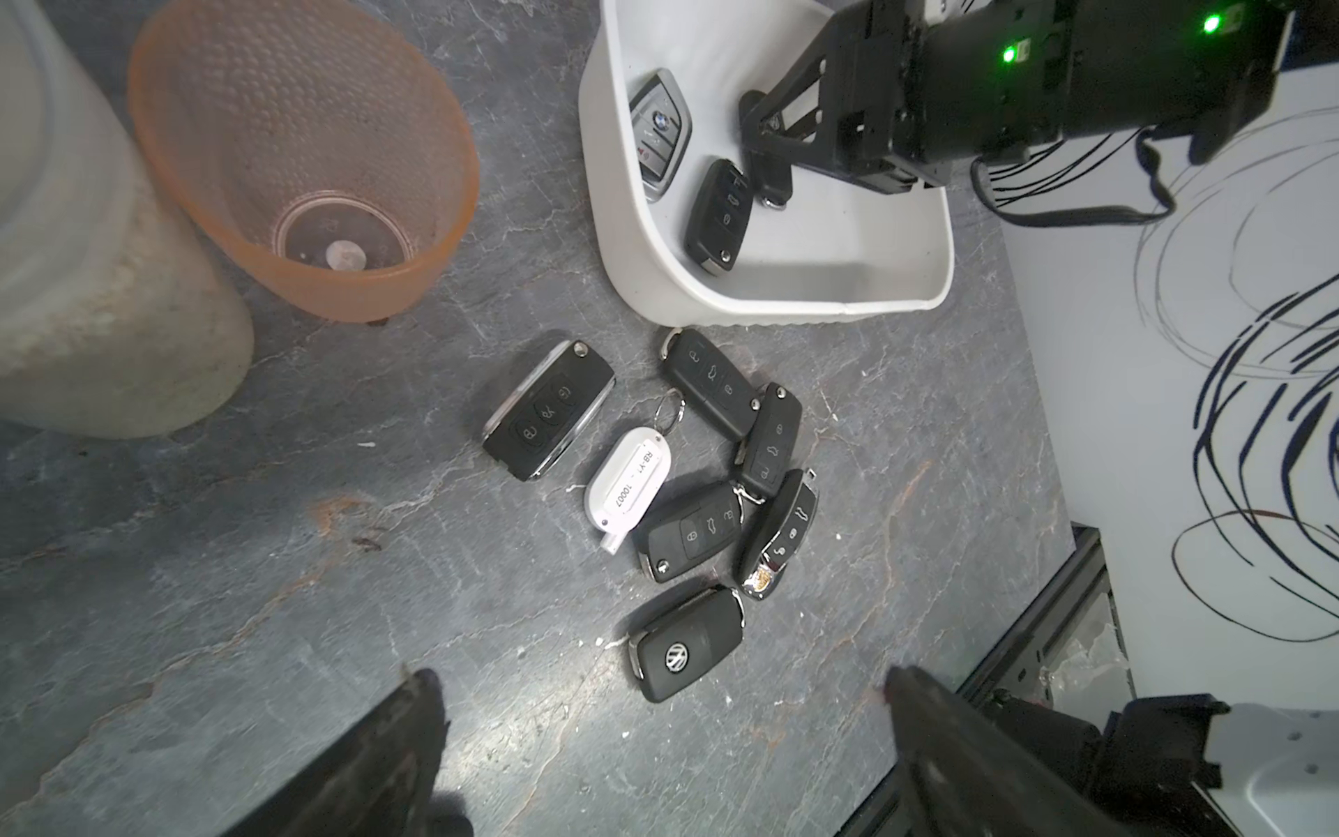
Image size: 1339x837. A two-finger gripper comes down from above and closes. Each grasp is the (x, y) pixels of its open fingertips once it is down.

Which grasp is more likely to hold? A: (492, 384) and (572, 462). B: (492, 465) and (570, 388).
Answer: A

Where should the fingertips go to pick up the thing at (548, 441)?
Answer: [[500, 363], [589, 450]]

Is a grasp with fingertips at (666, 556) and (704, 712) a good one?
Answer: No

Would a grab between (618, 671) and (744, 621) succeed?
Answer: Yes

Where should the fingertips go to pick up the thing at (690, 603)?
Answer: [[610, 664], [748, 612]]

